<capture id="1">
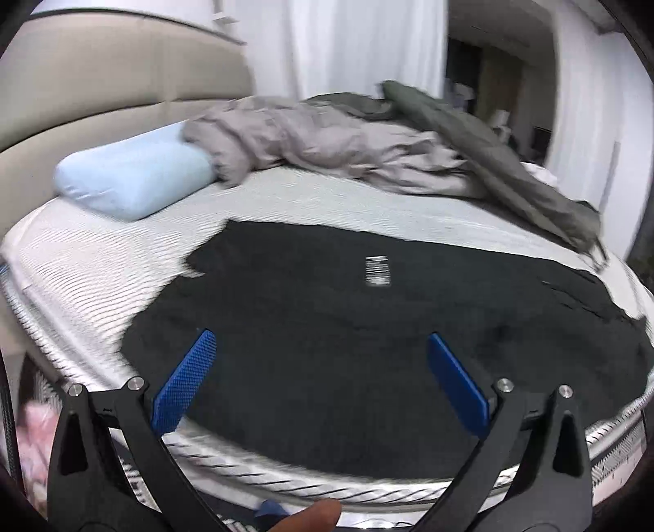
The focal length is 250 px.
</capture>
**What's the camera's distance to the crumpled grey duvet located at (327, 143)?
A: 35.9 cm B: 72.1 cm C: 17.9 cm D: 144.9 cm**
B

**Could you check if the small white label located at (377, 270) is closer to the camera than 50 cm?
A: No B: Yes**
B

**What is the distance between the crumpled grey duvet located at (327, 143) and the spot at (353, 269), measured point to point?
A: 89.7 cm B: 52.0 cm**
B

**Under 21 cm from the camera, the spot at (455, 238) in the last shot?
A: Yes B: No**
B

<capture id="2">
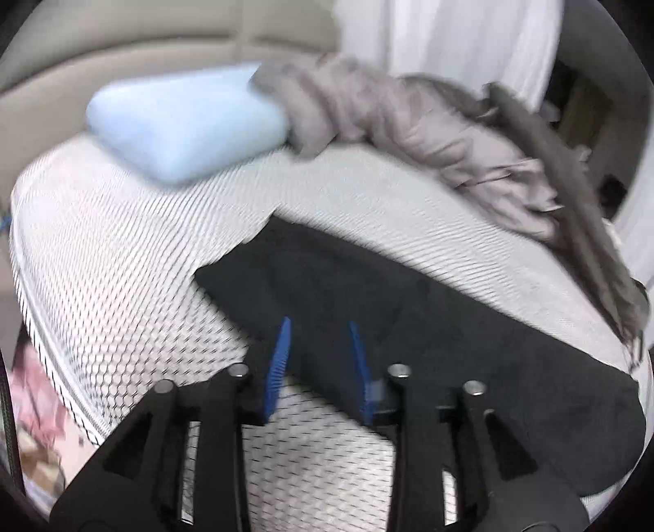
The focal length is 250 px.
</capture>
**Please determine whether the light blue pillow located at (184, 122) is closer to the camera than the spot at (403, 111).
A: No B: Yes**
B

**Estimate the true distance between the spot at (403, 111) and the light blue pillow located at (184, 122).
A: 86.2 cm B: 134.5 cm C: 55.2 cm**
C

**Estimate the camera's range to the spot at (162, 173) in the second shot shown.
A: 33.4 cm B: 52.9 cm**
A

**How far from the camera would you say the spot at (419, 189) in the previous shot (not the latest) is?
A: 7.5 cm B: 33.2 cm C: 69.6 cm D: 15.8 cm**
C

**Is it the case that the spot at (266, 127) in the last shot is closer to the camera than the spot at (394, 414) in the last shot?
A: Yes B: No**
B

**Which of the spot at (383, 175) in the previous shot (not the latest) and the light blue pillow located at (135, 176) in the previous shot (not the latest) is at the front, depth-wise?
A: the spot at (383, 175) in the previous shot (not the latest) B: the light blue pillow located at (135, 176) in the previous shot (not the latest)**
B

